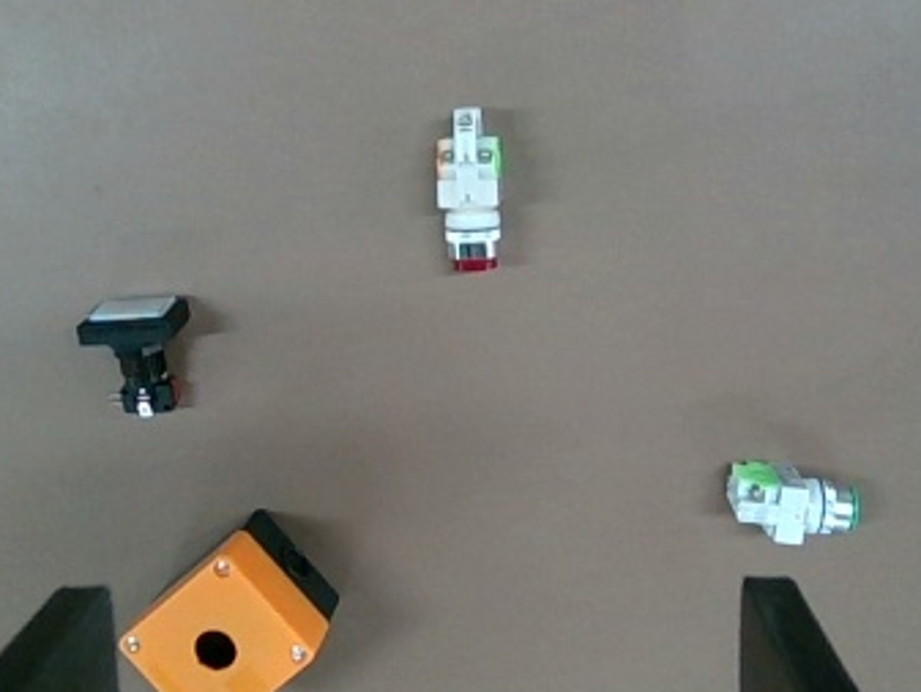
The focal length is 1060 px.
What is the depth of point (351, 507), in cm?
58.2
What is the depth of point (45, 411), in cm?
58.8
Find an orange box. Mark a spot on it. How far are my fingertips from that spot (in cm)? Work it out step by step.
Where the fingertips would meet: pixel (434, 606), depth ≈ 16.4 cm
Orange box: pixel (239, 624), depth ≈ 52.6 cm
Ahead = object depth - fingertip depth = 52.6 - 16.4 = 36.2 cm
Right of the fingertips ≈ -12.0 cm
Down from the fingertips ≈ 14.7 cm
Straight-line distance = √(ahead² + right² + down²) = √(36.2² + (-12.0)² + 14.7²) = 40.9 cm
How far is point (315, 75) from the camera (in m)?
0.56
